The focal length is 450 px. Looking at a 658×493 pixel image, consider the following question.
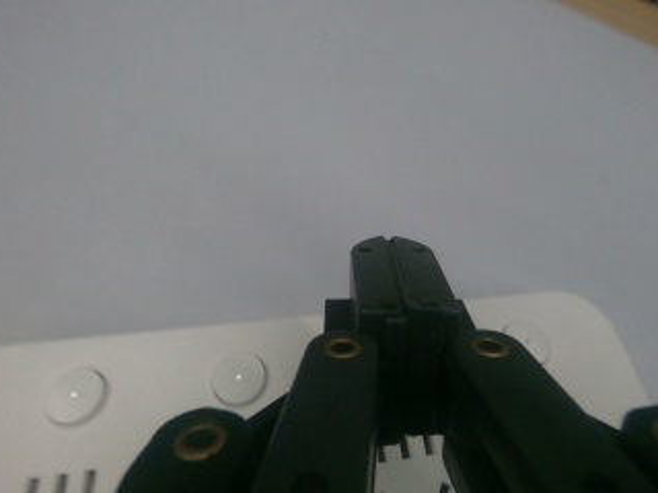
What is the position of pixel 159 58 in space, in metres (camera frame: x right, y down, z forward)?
(-0.091, -0.101, 0.241)

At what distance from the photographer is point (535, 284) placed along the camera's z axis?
0.182 meters

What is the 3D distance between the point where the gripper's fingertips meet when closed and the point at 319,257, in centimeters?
7.1

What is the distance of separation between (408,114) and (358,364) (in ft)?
0.627

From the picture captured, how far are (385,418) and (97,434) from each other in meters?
0.080

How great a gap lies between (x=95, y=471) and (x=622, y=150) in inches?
10.31

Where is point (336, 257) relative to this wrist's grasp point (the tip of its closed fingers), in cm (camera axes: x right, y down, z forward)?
(-0.8, -0.2, 7.0)

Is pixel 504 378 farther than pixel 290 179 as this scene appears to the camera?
No

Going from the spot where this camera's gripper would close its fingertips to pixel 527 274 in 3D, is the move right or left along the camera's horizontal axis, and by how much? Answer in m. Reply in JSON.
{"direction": "right", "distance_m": 0.071}

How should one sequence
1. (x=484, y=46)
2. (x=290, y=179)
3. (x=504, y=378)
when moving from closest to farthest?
(x=504, y=378) < (x=290, y=179) < (x=484, y=46)

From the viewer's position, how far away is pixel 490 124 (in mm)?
231

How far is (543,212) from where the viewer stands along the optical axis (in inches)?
7.96

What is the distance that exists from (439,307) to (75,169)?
0.185 meters

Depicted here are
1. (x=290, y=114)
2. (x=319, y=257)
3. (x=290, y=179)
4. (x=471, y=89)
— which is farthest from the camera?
(x=471, y=89)

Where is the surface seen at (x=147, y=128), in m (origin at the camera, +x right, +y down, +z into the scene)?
(-0.086, -0.056, 0.213)

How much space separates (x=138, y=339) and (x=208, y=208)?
0.251ft

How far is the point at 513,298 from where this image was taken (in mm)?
141

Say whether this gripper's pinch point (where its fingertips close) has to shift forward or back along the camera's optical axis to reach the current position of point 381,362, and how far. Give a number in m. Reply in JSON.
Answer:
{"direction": "back", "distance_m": 0.040}

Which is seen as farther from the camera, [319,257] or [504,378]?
[319,257]

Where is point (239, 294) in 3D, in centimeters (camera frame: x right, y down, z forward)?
(-3.4, 1.8, 17.0)

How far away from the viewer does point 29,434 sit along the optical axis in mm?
113

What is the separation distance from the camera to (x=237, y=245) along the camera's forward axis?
0.597 feet

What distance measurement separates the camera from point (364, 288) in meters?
0.079

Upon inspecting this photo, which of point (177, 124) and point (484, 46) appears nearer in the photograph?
point (177, 124)

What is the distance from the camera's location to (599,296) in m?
0.181

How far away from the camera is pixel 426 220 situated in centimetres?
19.5

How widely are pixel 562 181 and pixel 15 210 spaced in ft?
0.797
